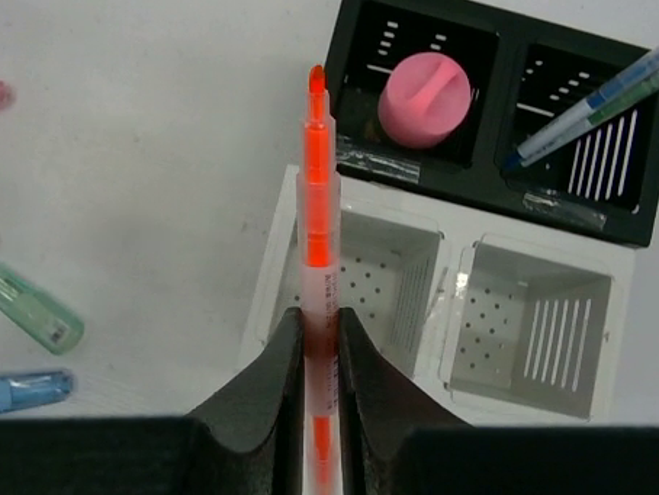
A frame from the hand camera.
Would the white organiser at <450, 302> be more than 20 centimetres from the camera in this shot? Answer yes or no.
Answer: yes
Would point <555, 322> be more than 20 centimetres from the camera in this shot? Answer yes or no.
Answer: yes
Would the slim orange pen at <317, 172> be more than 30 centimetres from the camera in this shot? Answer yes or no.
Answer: no
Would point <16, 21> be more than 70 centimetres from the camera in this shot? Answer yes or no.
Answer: no
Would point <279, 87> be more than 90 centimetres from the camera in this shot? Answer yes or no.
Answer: no
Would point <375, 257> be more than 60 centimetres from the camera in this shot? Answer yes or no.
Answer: no
